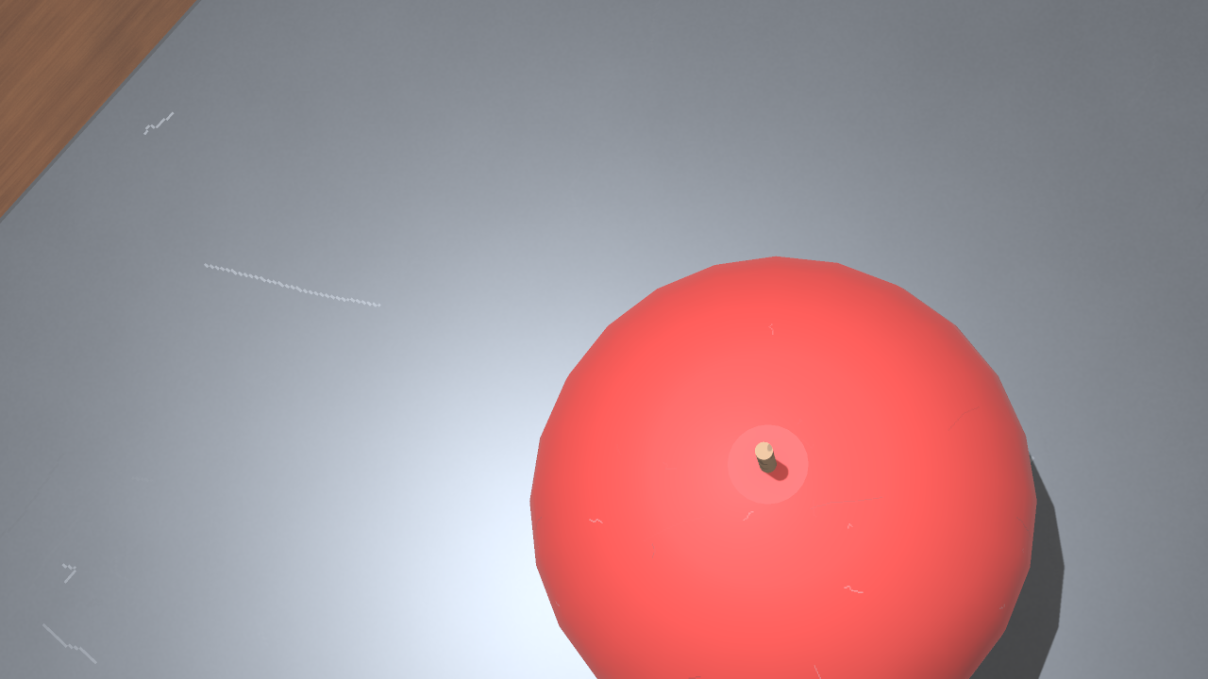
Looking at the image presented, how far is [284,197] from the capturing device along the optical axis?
38.2 cm

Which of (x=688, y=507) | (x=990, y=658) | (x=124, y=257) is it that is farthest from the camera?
(x=124, y=257)

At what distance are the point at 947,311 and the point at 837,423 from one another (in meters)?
0.084

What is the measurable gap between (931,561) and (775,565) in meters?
0.023

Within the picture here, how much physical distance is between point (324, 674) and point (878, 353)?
0.129 m

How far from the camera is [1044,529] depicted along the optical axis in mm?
347

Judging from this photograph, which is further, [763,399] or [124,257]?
[124,257]

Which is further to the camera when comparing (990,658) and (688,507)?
(990,658)

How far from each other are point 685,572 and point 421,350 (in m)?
0.105

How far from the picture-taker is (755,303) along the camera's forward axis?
0.295 m

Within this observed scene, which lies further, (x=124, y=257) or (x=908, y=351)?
(x=124, y=257)

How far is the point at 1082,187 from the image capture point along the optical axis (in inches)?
14.21

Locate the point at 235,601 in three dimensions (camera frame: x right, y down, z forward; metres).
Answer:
(-0.068, 0.049, 0.363)

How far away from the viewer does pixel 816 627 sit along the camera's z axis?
28.0 cm

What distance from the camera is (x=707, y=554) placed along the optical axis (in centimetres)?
28.1

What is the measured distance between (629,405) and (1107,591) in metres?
0.104

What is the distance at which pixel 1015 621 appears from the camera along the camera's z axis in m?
0.343

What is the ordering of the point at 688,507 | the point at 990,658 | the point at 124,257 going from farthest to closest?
the point at 124,257 > the point at 990,658 > the point at 688,507

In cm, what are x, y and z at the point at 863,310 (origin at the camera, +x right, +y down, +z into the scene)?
(3.9, -0.4, 29.5)

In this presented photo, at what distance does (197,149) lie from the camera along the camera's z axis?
1.270ft

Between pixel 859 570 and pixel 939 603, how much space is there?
0.048 ft

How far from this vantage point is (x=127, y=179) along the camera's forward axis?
387 millimetres

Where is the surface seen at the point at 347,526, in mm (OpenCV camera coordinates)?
(-48, 35, 364)
